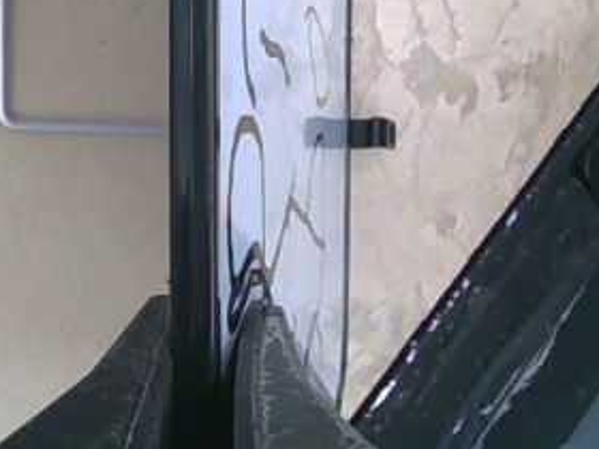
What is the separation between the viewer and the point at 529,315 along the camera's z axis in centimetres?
48.4

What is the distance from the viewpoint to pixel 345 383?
427 mm

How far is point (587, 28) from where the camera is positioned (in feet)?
1.630

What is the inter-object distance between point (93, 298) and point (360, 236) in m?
0.131

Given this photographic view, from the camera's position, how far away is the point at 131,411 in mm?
96

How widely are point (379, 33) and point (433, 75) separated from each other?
0.121 feet

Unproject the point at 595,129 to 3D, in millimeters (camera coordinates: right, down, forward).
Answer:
(159, -52, 500)

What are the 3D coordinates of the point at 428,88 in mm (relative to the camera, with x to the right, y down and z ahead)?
(62, -66, 447)

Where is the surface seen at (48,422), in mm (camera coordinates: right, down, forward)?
(-26, 20, 94)

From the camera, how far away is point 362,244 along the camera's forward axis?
43.4cm

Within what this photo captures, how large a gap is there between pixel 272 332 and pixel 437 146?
0.339 m

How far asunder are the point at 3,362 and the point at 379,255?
0.589 ft

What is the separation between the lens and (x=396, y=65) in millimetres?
437

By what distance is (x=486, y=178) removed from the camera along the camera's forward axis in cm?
47.0

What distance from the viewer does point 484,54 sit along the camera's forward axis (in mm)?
463

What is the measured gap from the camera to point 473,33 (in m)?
0.459
